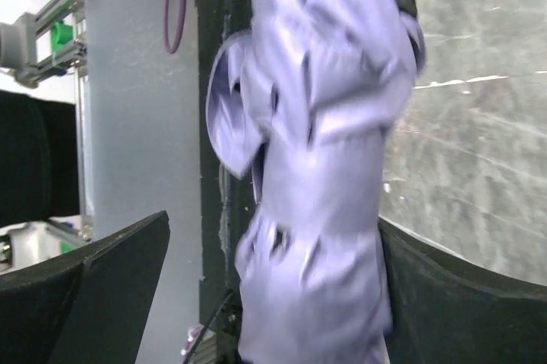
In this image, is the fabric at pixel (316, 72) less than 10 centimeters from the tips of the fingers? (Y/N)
Y.

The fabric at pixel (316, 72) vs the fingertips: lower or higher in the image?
Higher.

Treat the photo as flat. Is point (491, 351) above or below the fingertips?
Below.

